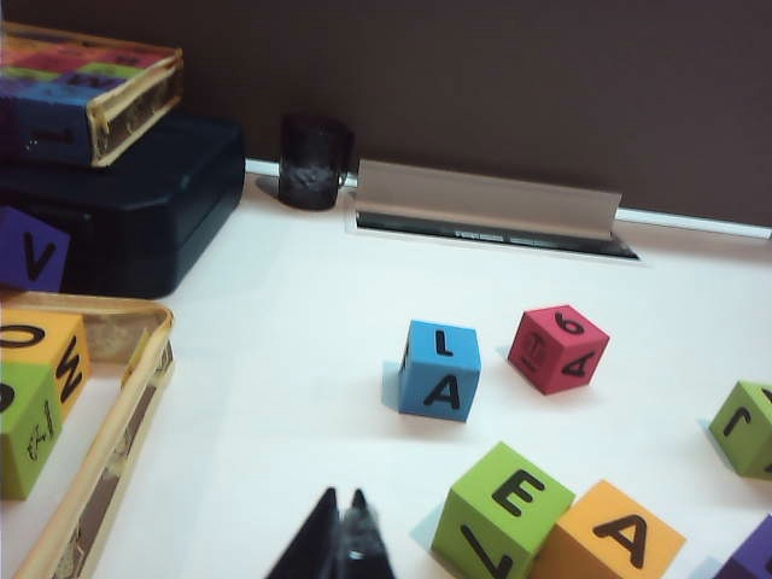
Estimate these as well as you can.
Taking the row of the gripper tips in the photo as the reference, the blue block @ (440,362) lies above it.
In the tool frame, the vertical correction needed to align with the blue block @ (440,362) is 14 cm down.
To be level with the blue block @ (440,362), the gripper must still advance 24 cm.
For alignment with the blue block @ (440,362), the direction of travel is right.
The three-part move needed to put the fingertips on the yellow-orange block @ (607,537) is 11 cm right, 16 cm down and 12 cm forward.
